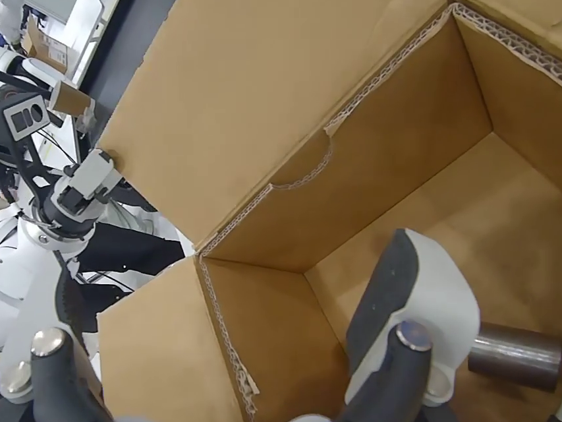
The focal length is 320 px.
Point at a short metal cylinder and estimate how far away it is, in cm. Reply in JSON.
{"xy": [513, 359], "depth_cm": 20.3}
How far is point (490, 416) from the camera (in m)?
0.225
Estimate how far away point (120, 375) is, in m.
0.257
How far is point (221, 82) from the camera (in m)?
0.215
